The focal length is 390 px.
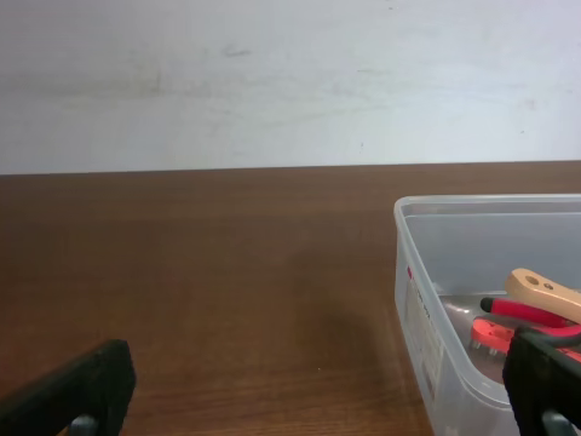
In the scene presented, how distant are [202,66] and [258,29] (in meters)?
0.09

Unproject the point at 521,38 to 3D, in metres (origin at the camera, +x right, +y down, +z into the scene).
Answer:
(0.337, -0.263, 0.545)

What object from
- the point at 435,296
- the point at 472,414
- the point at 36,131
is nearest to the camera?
the point at 472,414

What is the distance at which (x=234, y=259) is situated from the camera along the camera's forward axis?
0.42 meters

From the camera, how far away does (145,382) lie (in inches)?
11.54

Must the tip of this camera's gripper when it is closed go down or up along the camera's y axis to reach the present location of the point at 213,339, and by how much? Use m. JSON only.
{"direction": "down", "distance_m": 0.065}

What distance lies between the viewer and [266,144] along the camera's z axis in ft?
2.03

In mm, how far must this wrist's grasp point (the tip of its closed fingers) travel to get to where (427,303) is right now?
140

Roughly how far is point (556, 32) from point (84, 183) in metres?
0.73

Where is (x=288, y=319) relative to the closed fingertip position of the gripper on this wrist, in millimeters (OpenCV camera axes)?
(-8, 54, 247)

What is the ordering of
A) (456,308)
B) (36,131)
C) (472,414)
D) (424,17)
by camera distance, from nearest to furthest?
(472,414)
(456,308)
(424,17)
(36,131)

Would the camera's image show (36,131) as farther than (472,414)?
Yes

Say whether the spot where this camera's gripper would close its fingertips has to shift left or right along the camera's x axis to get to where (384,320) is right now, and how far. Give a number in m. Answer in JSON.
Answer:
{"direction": "right", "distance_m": 0.075}

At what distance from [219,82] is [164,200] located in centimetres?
18.5

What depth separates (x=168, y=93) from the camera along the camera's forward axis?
1.899 ft

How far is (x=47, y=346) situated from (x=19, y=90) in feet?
1.37

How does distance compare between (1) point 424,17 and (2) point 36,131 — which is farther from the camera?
(2) point 36,131

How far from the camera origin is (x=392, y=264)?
404 mm

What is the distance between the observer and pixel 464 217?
12.30 inches

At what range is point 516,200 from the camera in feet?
1.01

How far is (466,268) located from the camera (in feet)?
1.12

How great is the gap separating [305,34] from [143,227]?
1.097 ft

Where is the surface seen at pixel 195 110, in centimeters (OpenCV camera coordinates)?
(-13.8, -15.8, 59.1)

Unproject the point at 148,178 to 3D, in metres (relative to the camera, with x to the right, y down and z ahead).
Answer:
(-0.211, -0.059, 0.607)

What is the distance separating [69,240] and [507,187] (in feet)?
1.90

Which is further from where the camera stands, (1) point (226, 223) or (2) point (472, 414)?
(1) point (226, 223)

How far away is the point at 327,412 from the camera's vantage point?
26.4 cm
